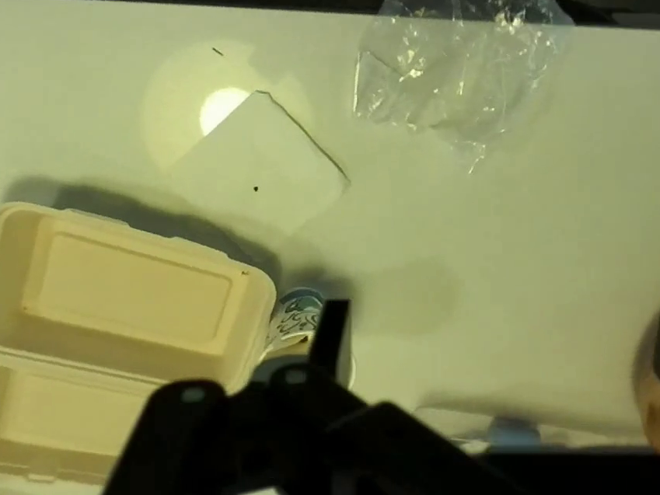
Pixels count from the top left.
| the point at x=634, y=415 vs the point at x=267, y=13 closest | point at x=267, y=13 |
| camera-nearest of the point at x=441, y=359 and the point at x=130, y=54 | point at x=130, y=54 |
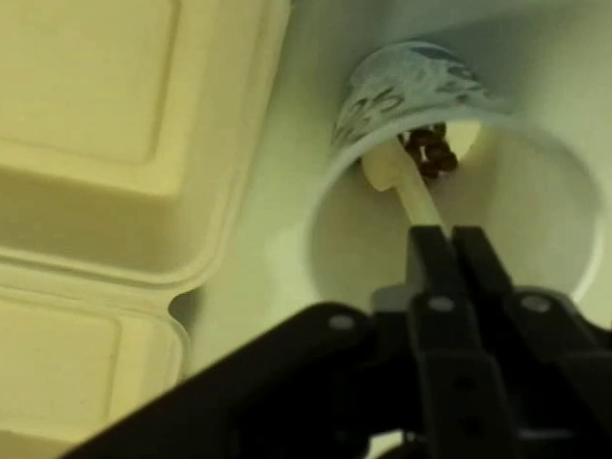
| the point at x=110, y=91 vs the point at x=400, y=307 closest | point at x=400, y=307 |
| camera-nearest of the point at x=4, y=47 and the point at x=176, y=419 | point at x=176, y=419 |
